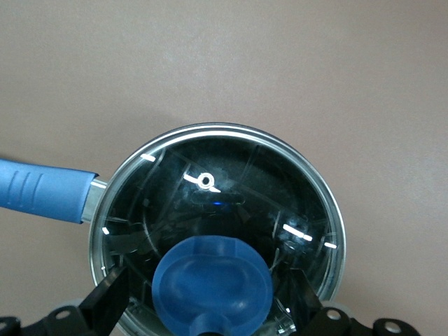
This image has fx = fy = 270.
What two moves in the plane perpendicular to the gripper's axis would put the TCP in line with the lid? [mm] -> right 5 millimetres, then up 37 millimetres
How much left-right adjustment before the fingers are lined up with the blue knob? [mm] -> right 3 millimetres
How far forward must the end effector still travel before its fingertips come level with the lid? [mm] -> about 9 millimetres
